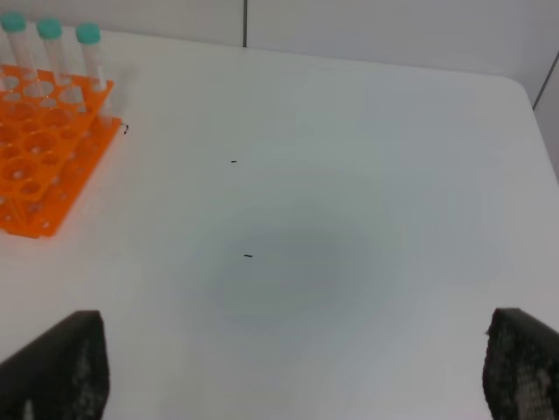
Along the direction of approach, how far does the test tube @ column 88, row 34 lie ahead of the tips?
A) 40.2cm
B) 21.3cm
A
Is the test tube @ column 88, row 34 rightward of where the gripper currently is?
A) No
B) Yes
A
